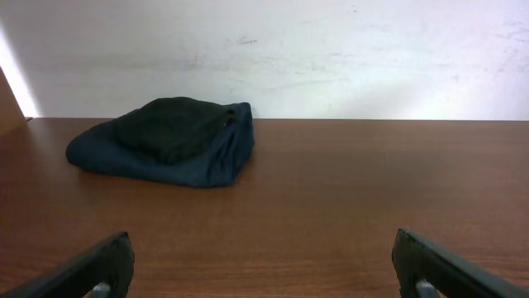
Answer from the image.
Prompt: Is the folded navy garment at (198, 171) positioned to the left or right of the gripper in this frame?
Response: left

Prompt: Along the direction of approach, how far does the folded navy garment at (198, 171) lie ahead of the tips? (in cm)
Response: 26.4

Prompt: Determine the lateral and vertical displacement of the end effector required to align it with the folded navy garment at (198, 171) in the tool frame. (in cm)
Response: left: 9.5, then down: 12.8

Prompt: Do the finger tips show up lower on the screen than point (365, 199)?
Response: yes

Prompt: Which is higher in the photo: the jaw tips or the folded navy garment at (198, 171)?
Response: the folded navy garment at (198, 171)

